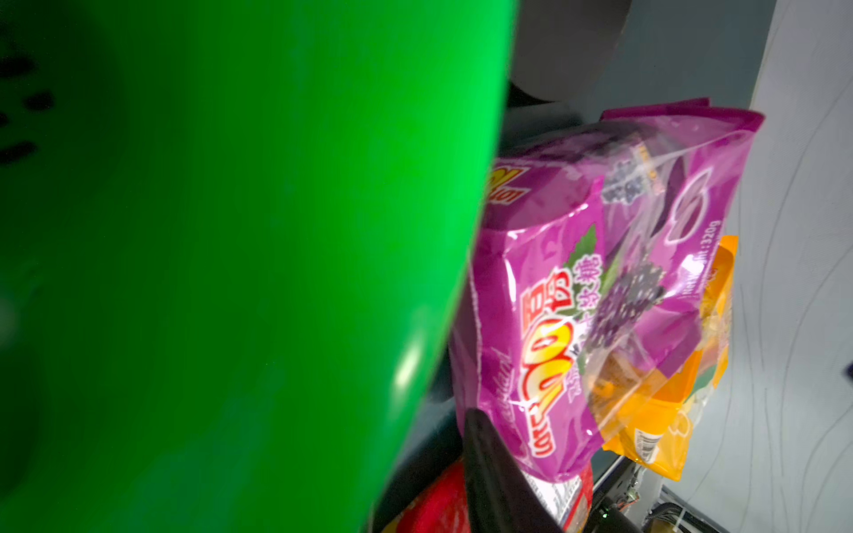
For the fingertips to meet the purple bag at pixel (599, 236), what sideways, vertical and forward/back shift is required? 5.7 cm right, 5.1 cm up, 2.8 cm forward.
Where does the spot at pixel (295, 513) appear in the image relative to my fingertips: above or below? Below.
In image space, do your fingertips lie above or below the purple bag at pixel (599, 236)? Below.
